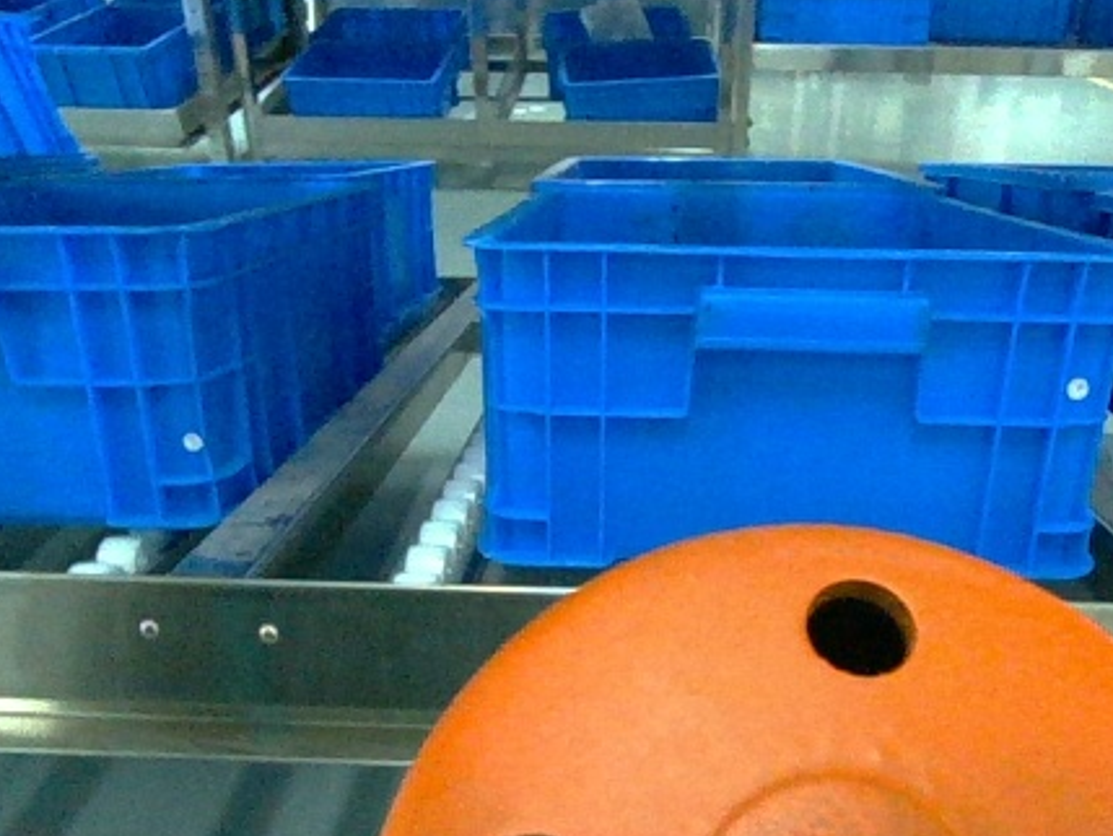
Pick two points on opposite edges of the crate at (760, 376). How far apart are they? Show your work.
Real size ≈ 29.8 cm
Edges: (485, 370), (1108, 385)
Apparent size = √((1108 - 485)² + (385 - 370)²) = 623 px
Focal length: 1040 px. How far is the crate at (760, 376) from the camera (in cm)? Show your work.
Depth = focal length · real size / apparent size = 1040 · 29.8 / 623 = 49.7 cm
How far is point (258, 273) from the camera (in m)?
0.612
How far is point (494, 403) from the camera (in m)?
0.509
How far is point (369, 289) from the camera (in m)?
0.891
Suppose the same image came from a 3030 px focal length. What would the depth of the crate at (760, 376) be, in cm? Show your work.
Depth = focal length · real size / apparent size = 3030 · 29.8 / 623 = 144.9 cm
